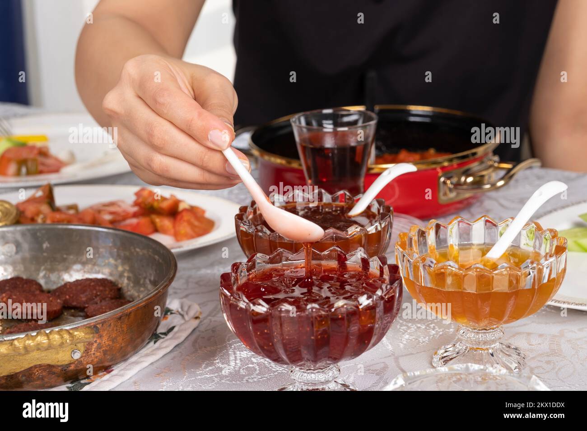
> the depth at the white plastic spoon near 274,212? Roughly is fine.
63 cm
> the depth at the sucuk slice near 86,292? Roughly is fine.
67 cm
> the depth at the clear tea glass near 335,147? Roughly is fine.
80 cm
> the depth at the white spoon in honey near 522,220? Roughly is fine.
63 cm
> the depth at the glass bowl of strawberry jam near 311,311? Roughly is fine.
56 cm
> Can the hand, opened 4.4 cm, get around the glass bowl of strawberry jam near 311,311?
No
